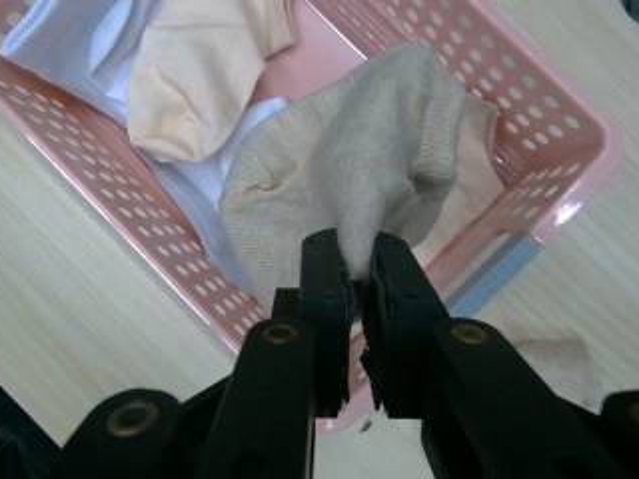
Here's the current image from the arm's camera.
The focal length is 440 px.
Please estimate how far pixel (554,316) lies from pixel (32,294). Use centimetres.

approx. 37.4 cm

camera to pixel (210,238) distance pls
Use centimetres.

approx. 28.7 cm

Give a pixel on a beige sock, and its distance along the optical axis in centimetres. It may not be in the frame, in which case answer "N/A".

(360,158), 11.0 cm

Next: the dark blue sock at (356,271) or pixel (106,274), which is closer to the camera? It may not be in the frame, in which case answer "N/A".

N/A

